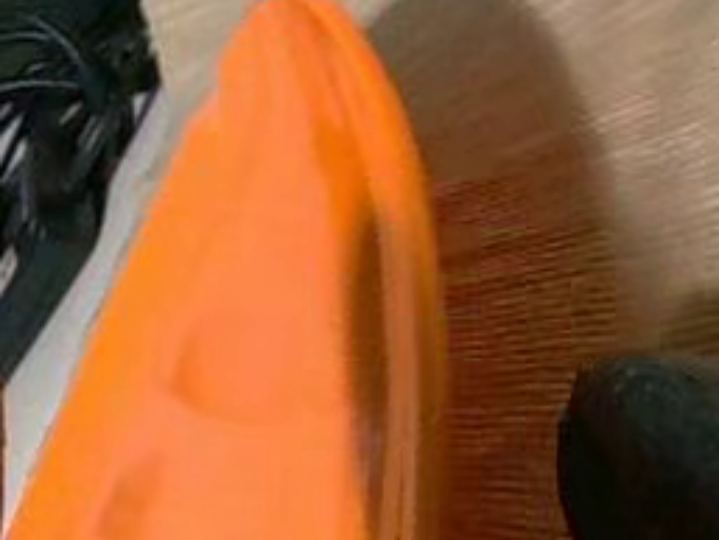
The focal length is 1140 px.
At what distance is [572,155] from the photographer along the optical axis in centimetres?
15.1

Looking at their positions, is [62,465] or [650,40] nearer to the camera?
[650,40]

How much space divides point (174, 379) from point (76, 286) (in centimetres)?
23.6

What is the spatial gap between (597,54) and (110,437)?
0.141 metres

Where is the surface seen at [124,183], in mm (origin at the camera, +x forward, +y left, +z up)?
(443, 95, 35)

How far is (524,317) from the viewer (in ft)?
0.469

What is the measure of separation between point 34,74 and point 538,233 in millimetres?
363

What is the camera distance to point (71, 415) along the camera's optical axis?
279mm

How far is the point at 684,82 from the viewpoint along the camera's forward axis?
0.136 meters

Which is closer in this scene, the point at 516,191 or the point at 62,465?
the point at 516,191

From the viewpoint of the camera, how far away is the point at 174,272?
0.249 m

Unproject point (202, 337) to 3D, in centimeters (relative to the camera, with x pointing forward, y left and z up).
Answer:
(21.9, 3.1, -1.3)

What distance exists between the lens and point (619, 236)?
0.442 feet

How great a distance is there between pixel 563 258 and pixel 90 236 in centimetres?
32.9

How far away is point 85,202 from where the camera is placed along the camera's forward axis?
0.450 m

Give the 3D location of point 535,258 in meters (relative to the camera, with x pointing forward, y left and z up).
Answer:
(0.147, -0.022, 0.001)

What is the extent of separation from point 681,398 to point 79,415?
210mm

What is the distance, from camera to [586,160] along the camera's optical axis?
0.484 ft

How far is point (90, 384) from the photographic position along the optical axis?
0.278 metres

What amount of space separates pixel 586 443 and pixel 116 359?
18.8 centimetres
